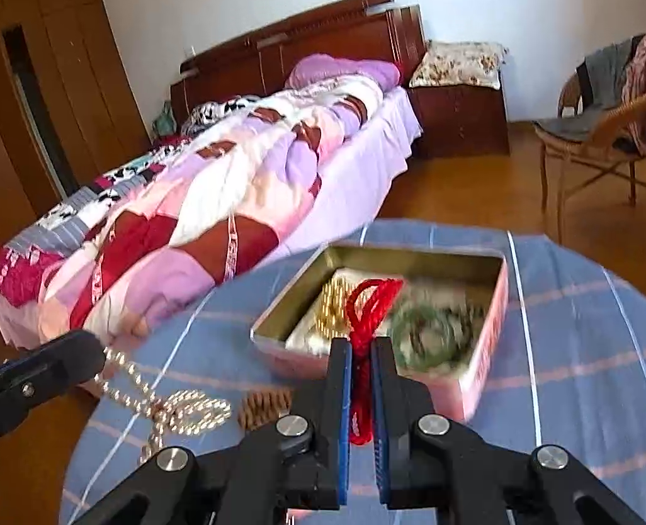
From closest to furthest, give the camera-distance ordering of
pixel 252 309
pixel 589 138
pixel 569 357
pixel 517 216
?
pixel 569 357 → pixel 252 309 → pixel 589 138 → pixel 517 216

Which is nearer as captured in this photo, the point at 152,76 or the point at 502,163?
the point at 502,163

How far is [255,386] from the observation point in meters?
0.352

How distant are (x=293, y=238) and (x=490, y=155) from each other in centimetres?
152.9

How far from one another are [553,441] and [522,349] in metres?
0.092

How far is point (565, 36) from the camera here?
1.660m

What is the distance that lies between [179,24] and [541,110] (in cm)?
284.3

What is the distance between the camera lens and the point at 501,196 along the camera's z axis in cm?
162.6

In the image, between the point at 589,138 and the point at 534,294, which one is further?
the point at 589,138

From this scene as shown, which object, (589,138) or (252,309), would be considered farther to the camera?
(589,138)

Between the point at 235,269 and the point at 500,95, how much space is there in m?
1.732

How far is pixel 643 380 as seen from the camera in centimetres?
20.2

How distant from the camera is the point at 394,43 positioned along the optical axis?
6.421ft

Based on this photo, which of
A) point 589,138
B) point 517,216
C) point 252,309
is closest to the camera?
point 252,309

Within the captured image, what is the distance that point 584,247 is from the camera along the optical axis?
3.822ft

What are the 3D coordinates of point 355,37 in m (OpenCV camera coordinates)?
(0.172, -1.352, 2.044)

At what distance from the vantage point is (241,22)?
2439 millimetres

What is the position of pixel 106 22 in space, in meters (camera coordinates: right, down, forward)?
(-2.171, -2.273, 2.794)

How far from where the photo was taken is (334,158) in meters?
1.280

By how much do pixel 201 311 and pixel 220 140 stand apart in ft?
3.802

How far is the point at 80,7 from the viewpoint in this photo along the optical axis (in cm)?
249.1

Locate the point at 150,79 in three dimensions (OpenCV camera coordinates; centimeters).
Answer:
(-163.8, -166.1, 304.5)

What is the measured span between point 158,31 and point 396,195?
2.613 meters
